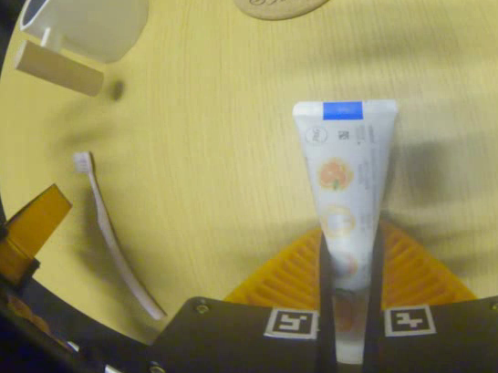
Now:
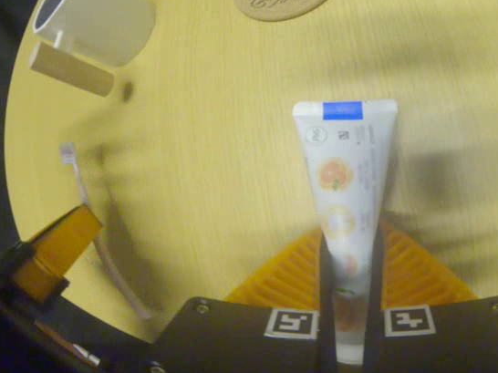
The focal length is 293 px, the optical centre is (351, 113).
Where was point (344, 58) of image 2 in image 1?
[347, 60]
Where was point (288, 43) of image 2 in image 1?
[288, 42]
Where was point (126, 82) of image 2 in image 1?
[116, 80]
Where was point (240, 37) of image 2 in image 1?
[237, 35]
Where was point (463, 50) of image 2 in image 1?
[470, 54]
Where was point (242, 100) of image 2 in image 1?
[239, 101]
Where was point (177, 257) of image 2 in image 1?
[172, 262]
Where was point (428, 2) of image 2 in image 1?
[434, 3]
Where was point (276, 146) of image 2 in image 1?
[275, 150]
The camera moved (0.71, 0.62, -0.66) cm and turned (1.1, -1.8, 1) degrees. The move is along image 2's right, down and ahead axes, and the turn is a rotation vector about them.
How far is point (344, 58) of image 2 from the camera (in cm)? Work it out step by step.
Match in image 1: (347, 60)
Lens distortion: too large to triangulate
Estimated depth ≈ 18.8 cm
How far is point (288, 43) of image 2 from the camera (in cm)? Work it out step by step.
Match in image 1: (288, 42)
Lens distortion: too large to triangulate
Estimated depth ≈ 19.6 cm
